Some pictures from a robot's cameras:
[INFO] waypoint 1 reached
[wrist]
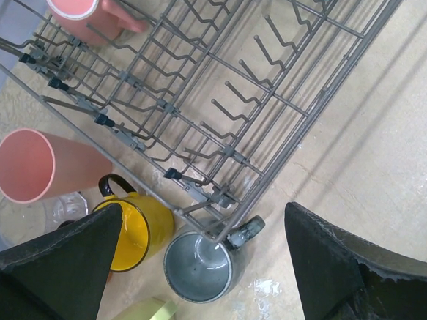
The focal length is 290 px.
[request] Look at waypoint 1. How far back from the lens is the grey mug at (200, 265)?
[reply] 390 millimeters
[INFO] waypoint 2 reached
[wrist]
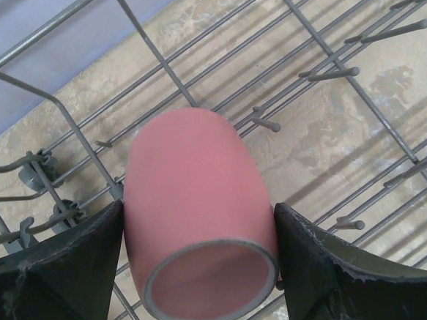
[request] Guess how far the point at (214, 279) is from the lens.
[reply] 120 millimeters
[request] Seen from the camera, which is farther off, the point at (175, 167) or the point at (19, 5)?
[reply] the point at (19, 5)
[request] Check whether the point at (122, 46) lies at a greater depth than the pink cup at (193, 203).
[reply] yes
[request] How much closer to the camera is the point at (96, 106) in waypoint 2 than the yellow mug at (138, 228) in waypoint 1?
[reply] 165 millimeters
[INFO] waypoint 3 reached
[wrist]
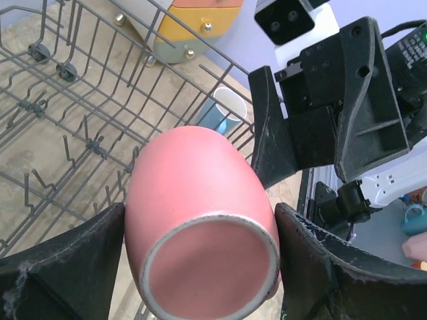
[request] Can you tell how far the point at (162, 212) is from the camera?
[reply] 111 millimeters
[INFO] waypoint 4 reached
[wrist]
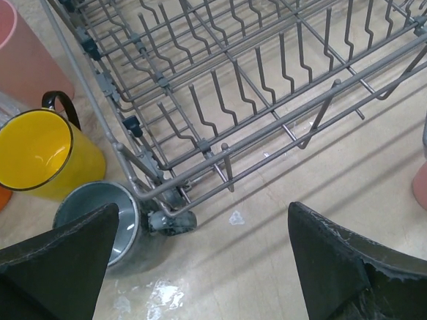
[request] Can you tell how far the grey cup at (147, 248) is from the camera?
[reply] 275 millimeters
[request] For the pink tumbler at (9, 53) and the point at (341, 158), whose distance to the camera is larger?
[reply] the point at (341, 158)
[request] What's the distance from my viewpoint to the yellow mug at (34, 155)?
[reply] 340 millimeters
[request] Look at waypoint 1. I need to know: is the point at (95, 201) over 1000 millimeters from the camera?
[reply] no
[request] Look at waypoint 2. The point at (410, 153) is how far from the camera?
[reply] 241 millimeters
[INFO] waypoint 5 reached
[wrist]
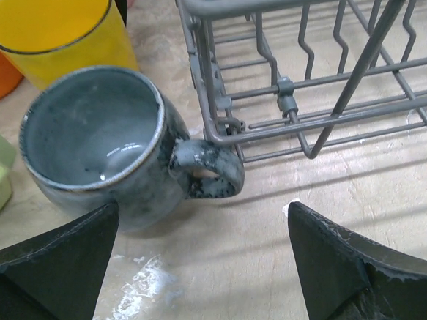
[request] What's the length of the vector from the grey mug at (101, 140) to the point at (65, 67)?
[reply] 55 millimeters
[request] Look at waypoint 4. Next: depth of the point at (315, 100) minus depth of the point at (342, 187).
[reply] -130 millimeters
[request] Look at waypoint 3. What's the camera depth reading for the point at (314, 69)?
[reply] 241 millimeters
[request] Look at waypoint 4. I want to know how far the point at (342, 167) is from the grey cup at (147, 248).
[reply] 238 millimeters
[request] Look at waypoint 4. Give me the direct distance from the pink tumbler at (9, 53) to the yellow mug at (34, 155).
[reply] 116 millimeters
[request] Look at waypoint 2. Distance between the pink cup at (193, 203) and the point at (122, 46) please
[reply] 205 millimeters
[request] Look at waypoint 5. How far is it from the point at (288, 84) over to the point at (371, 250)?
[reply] 146 millimeters
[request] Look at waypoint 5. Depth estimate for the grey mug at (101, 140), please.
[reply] 215 millimeters
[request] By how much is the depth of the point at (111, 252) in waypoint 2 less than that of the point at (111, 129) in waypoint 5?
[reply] 99 millimeters
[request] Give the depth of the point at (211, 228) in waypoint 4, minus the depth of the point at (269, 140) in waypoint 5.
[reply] 87 millimeters
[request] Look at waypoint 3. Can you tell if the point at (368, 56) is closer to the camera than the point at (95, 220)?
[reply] no
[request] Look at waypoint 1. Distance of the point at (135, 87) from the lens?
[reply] 432 millimeters
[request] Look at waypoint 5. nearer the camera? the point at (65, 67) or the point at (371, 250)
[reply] the point at (371, 250)
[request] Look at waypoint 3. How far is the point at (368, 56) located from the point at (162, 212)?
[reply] 179 millimeters
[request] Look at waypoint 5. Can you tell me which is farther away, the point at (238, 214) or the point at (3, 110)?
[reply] the point at (3, 110)
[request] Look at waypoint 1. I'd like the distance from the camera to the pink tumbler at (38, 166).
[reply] 386 millimeters
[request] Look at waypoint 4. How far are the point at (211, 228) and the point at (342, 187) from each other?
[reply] 159 millimeters
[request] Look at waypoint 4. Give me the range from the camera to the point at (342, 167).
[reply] 335 millimeters
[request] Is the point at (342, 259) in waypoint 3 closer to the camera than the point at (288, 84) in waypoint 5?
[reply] yes
